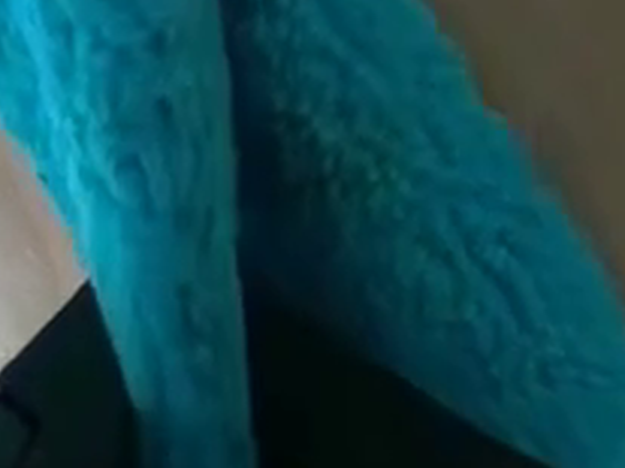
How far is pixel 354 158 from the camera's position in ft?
0.31

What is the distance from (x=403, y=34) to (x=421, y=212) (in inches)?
0.65

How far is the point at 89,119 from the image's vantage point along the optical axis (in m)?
0.08

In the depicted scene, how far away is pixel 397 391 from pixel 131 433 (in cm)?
2.1

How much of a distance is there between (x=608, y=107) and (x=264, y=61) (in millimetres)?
33

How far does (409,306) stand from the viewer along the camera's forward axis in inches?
3.86

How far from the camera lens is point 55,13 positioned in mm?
79

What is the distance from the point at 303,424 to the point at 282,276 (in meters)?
0.03

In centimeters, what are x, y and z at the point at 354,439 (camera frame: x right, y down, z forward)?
(0.2, 1.4, 7.1)

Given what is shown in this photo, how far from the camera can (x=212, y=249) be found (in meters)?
0.08

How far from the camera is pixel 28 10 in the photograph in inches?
3.20

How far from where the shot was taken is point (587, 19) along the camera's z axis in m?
0.10

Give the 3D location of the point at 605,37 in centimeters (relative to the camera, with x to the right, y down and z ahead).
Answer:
(2.6, -1.8, 9.6)

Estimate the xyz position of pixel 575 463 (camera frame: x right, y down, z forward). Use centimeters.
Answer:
(2.4, 2.1, 10.3)

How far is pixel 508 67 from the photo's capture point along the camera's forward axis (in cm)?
10.0

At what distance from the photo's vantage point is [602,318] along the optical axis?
3.99 inches

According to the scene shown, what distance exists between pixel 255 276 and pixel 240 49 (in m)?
0.02
